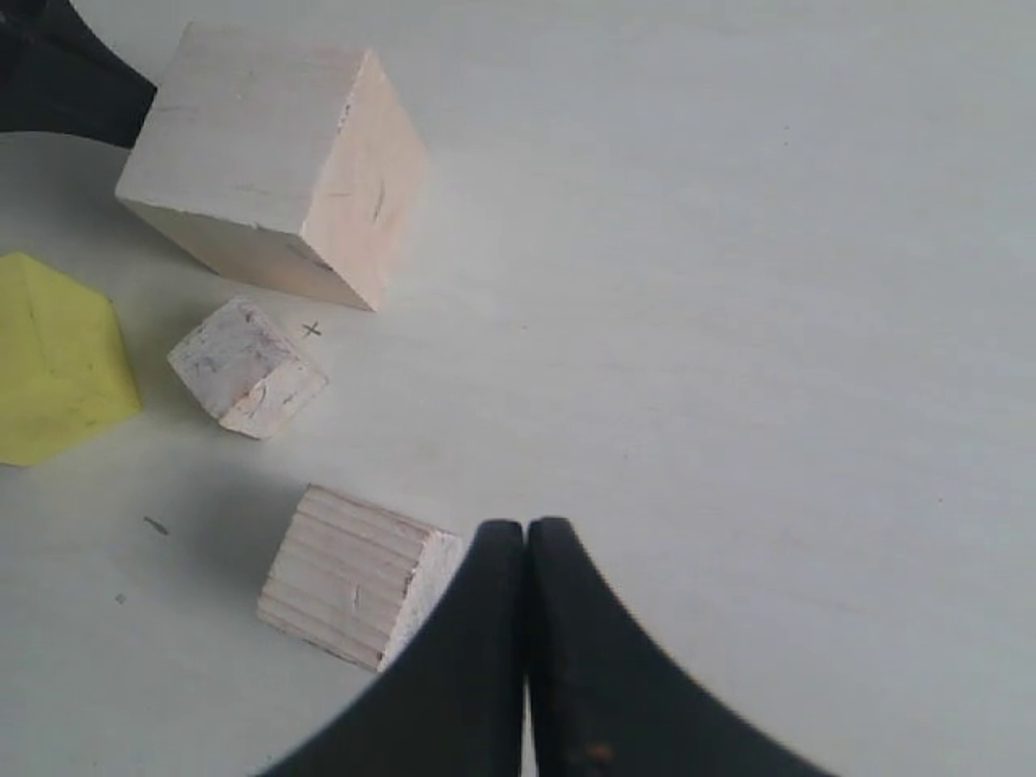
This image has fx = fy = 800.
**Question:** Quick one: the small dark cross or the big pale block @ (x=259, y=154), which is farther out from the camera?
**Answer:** the small dark cross

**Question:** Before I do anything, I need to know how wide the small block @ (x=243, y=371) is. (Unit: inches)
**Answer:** approximately 2.1 inches

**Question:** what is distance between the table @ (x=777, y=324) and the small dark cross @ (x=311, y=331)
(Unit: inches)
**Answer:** approximately 7.9 inches

